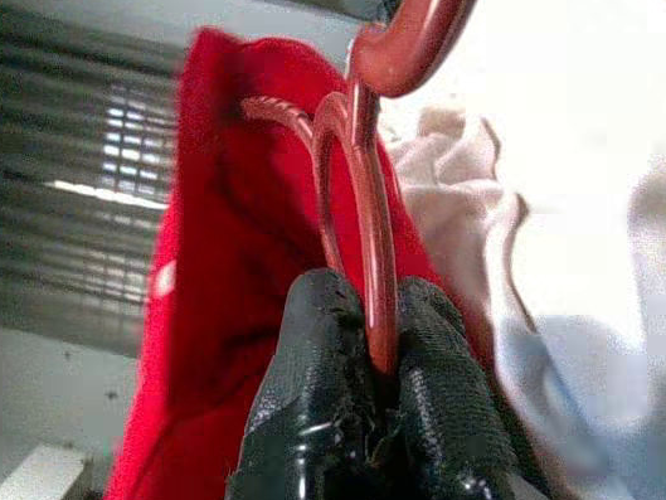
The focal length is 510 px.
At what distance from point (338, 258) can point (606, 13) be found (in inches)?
3.93

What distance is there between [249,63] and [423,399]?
0.148 meters

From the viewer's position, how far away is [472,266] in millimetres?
169

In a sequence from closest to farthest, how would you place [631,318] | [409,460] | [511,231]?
[409,460] < [631,318] < [511,231]

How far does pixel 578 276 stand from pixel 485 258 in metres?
0.043

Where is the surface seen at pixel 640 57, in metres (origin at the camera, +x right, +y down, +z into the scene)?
(0.072, -0.045, 0.120)

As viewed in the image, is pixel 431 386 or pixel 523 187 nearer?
pixel 431 386

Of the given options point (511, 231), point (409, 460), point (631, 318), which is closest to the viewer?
point (409, 460)

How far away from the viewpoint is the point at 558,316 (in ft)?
0.424

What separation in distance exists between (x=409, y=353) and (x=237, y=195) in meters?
0.121

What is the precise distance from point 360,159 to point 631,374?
7.7 centimetres

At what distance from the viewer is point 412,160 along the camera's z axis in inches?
8.59

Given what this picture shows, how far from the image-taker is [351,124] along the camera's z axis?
0.078 metres

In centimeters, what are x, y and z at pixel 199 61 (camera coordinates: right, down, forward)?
(-4.5, -6.3, 17.1)

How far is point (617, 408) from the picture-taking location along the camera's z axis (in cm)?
10.9

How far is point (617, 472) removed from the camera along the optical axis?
112mm

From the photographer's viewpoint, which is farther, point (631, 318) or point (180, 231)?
point (180, 231)

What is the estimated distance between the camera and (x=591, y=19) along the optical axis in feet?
0.461

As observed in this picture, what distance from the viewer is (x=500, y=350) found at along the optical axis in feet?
0.488

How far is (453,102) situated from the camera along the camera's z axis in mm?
218

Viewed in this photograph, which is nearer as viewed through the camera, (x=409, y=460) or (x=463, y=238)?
(x=409, y=460)

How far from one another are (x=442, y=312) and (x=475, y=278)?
0.084 metres

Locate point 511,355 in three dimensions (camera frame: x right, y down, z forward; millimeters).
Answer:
(52, 31, 150)
